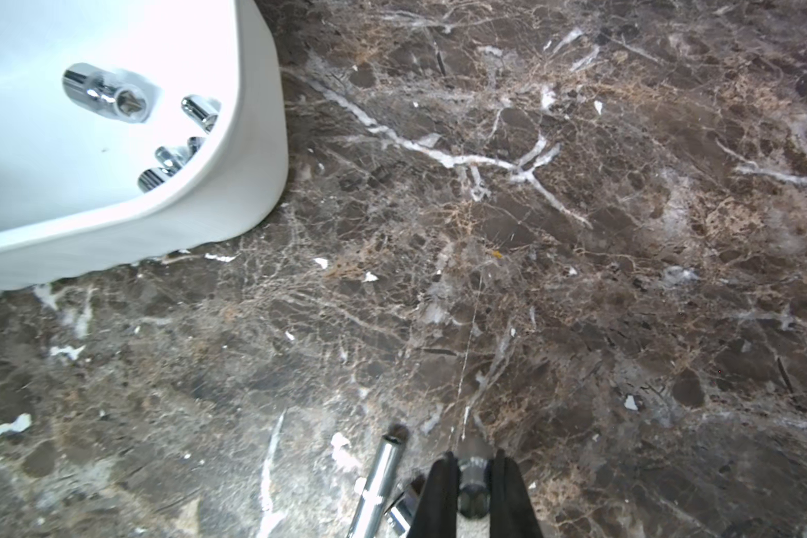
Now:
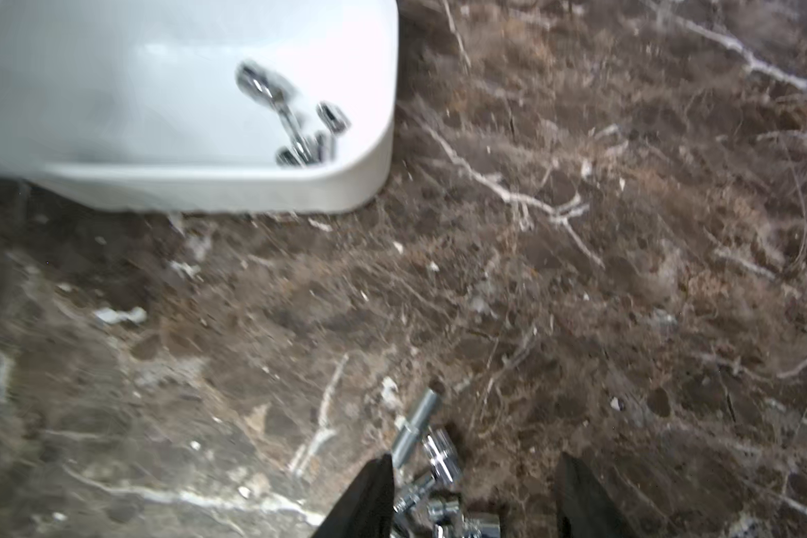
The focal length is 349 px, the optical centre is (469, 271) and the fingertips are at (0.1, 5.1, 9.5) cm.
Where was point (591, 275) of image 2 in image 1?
[575, 240]
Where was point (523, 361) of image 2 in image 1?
[503, 374]
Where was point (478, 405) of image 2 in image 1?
[455, 443]
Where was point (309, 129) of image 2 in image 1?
[179, 137]
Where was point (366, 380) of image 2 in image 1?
[311, 442]
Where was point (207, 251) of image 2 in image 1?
[89, 324]
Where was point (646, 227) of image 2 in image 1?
[639, 159]
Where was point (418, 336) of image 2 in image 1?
[366, 371]
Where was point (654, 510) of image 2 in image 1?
[701, 530]
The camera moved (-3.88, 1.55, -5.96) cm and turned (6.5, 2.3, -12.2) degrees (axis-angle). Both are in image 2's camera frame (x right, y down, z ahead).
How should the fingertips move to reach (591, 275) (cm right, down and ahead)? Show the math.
In image 1: (575, 240)
Lens distortion: small
Without the rotation = (575, 240) rotated by (-6.5, -2.3, 12.2) degrees = (560, 301)
Disparity in x = 560 - 591 = -31 px
Pixels from centre = 560 - 469 = 91 px
Depth = (focal length × move right - pixels from centre × move ahead) / disparity = (349 × (-3.88) - 91 × (-5.96)) / (-31) = (-1354.12 - (-542.36)) / (-31) = -811.76 / (-31) = 26.2 cm
Right of the camera = (x - centre x) × depth / focal length = (591 - 469) × 26.2 / 349 = 9.2 cm
Down from the camera = (y - centre y) × depth / focal length = (275 - 271) × 26.2 / 349 = 0.3 cm
From the fingertips = (right, down, depth) - fingertips = (9.2, 0.3, 26.2) - (0.1, 5.1, 9.5) = (9.1, -4.8, 16.7) cm
Would the fingertips close on that exact spot? no
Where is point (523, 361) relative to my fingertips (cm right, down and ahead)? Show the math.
In image 1: (503, 374)
Lens distortion: small
Without the rotation = (503, 374) rotated by (-6.5, -2.3, 12.2) degrees = (462, 422)
Disparity in x = 462 - 523 = -61 px
Pixels from centre = 462 - 469 = -7 px
Depth = (focal length × move right - pixels from centre × move ahead) / disparity = (349 × (-3.88) - (-7) × (-5.96)) / (-61) = (-1354.12 - 41.72) / (-61) = -1395.84 / (-61) = 22.9 cm
Right of the camera ≈ 3.5 cm
Down from the camera ≈ 5.4 cm
From the fingertips = (right, down, depth) - fingertips = (3.5, 5.4, 22.9) - (0.1, 5.1, 9.5) = (3.4, 0.3, 13.4) cm
Would the fingertips close on that exact spot? no
